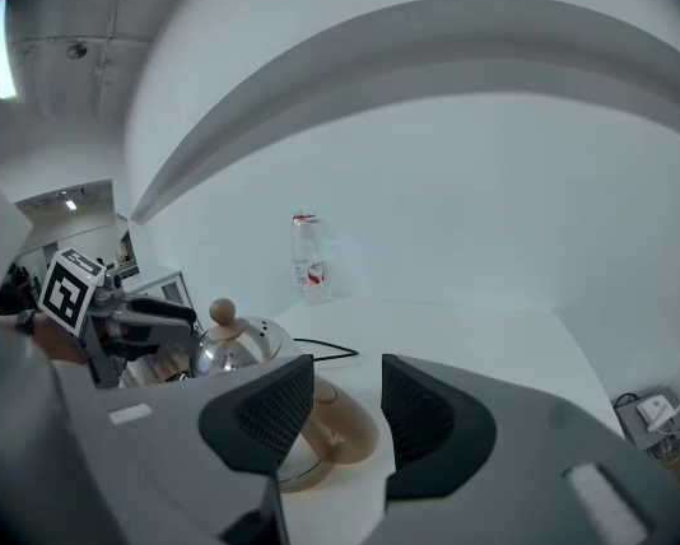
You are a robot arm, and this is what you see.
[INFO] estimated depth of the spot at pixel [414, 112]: 351 millimeters
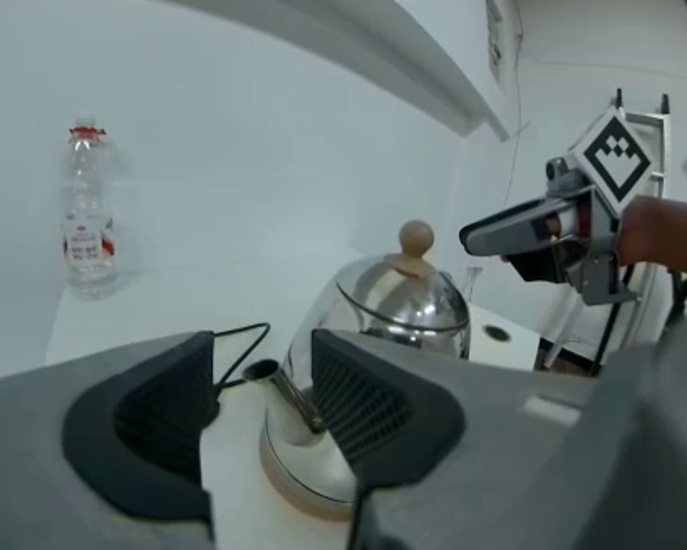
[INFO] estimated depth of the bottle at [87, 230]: 253 millimeters
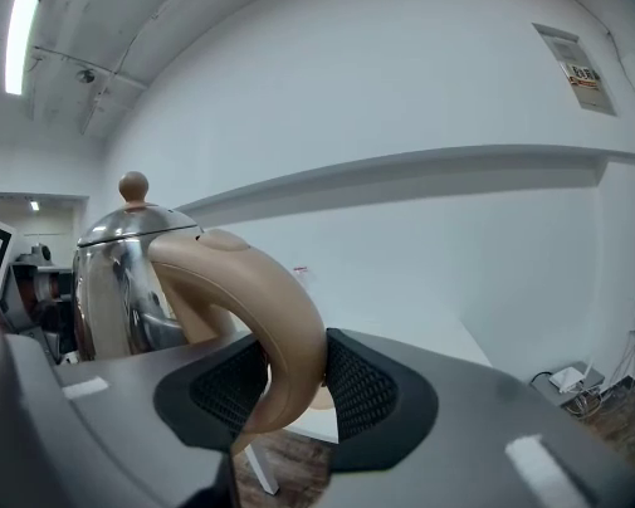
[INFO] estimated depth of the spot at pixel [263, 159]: 754 millimeters
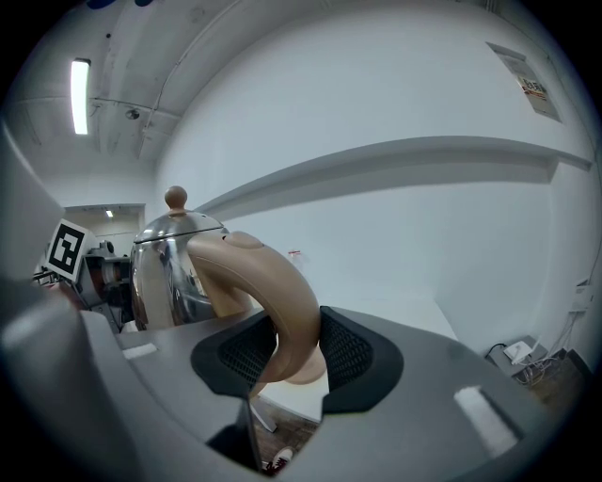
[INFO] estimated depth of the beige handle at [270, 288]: 84 millimeters
